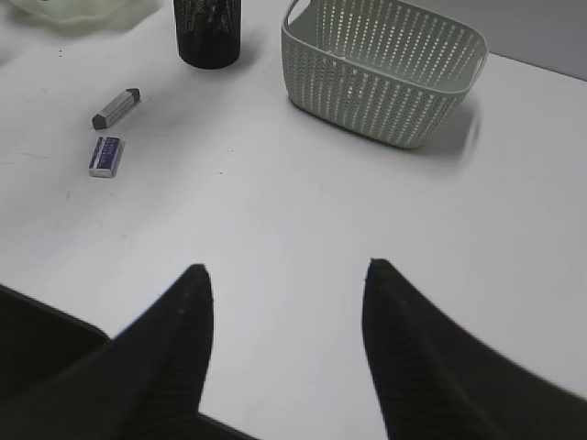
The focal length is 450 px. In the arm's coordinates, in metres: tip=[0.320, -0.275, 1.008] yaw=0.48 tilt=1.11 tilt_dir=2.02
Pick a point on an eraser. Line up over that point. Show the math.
Eraser: pixel (108, 147)
Spot straight below the gripper: below the picture
Gap right in the picture: about -0.159 m
Gap up in the picture: about 0.268 m
Picture right, in the arm's axes = (cos(yaw), sin(yaw)) = (cos(0.48), sin(0.48)) = (0.887, 0.462)
Picture up, in the arm's axes = (-sin(yaw), cos(yaw)) = (-0.462, 0.887)
Move = gap right * picture right + gap up * picture up = -0.159 * (0.887, 0.462) + 0.268 * (-0.462, 0.887) = (-0.265, 0.164) m
New position = tip + move = (0.320, -0.275) + (-0.265, 0.164) = (0.055, -0.111) m
Distance to move = sqrt((-0.265)^2 + 0.164^2) = 0.312 m
Lined up to begin with (within 0.02 m)? 0.312 >= 0.02, so no
